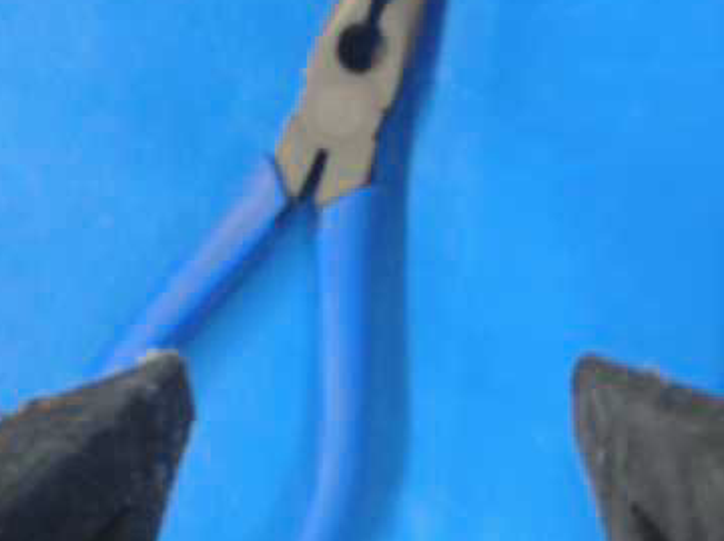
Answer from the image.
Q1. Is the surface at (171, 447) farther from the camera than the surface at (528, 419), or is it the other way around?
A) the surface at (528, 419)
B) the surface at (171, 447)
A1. A)

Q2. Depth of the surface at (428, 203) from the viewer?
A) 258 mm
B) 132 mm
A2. A)

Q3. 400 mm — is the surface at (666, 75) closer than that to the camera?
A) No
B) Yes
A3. B)

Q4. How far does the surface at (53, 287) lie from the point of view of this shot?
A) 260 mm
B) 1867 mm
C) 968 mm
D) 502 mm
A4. A)

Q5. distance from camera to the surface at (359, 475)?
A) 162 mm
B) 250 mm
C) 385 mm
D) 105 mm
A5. B)

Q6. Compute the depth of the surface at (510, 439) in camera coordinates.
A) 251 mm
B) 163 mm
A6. A)

